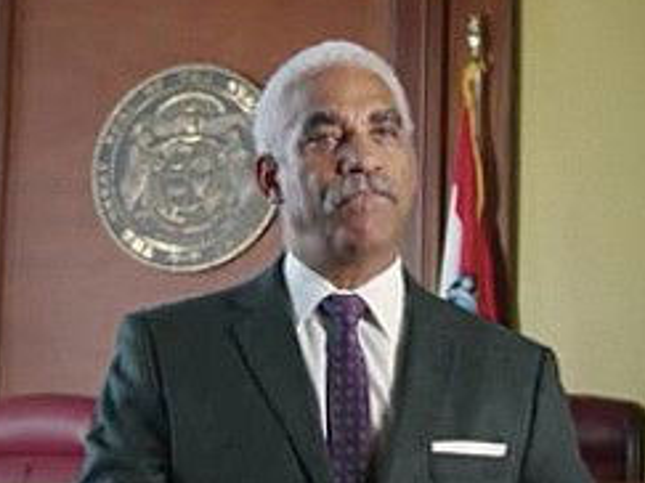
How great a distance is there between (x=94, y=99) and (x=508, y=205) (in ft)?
4.89

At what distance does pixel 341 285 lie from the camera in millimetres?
2241

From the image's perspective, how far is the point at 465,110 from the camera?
6.45 meters

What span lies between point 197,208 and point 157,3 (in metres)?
0.69

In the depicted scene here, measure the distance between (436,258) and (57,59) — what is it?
1.53 metres

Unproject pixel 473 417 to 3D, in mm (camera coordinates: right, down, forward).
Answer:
(155, 181, 2159)

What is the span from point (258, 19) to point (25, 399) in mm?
1613

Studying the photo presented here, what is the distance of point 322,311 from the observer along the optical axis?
223cm

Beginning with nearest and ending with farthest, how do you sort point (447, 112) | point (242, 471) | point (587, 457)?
1. point (242, 471)
2. point (587, 457)
3. point (447, 112)

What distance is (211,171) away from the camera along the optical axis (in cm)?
690

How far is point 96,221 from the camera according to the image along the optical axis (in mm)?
6958

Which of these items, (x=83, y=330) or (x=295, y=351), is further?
(x=83, y=330)

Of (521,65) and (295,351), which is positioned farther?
(521,65)

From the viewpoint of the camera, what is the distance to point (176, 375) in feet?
7.13

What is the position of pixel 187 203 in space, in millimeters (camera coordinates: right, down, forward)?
(-440, -125, 6903)

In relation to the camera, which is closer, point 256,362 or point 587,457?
point 256,362

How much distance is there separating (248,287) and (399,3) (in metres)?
4.42

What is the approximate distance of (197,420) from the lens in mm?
2147

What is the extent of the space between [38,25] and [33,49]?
8cm

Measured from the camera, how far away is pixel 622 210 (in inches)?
250

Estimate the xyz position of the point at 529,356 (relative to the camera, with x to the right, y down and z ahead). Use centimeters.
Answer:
(22, 12, 227)

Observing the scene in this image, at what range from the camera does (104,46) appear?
23.1ft

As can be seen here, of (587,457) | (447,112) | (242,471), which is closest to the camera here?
(242,471)
